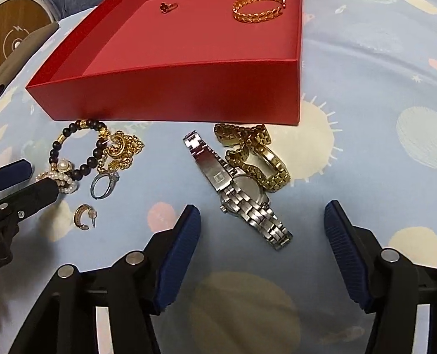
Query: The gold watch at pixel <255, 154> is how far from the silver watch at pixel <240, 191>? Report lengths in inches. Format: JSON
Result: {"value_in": 0.9}
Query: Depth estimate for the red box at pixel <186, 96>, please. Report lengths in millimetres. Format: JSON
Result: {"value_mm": 145}
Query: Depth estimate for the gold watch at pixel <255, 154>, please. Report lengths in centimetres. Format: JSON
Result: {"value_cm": 14.0}
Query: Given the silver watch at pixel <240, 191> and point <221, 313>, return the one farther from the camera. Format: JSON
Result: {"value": "silver watch at pixel <240, 191>"}
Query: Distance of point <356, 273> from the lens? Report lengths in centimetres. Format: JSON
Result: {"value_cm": 7.3}
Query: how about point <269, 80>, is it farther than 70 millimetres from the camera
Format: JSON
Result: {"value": true}
